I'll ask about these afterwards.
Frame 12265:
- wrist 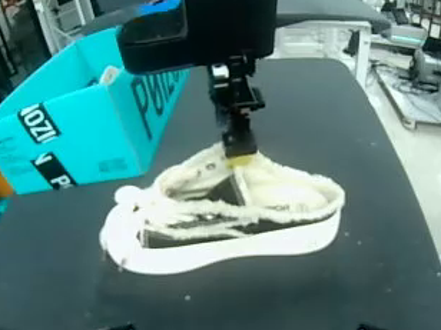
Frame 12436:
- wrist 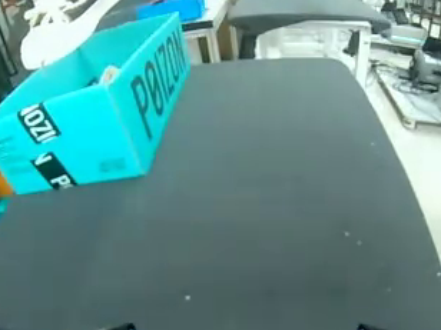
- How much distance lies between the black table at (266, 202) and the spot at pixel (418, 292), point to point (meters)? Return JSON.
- {"estimate_m": 0.208}
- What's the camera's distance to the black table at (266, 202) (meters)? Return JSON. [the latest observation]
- {"estimate_m": 0.366}
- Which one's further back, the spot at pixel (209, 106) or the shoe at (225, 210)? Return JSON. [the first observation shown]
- {"estimate": "spot at pixel (209, 106)"}
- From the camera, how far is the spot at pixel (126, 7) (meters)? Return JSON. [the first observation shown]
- {"estimate_m": 1.482}
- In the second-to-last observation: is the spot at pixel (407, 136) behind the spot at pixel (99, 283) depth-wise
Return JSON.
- {"estimate": true}
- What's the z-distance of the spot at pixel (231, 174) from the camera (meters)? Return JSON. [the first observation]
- {"estimate_m": 0.301}
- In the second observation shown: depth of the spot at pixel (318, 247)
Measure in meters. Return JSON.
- {"estimate_m": 0.304}
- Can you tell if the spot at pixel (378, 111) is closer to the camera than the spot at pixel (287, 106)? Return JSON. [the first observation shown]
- {"estimate": false}
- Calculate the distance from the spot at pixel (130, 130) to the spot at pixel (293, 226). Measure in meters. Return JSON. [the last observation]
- {"estimate_m": 0.247}
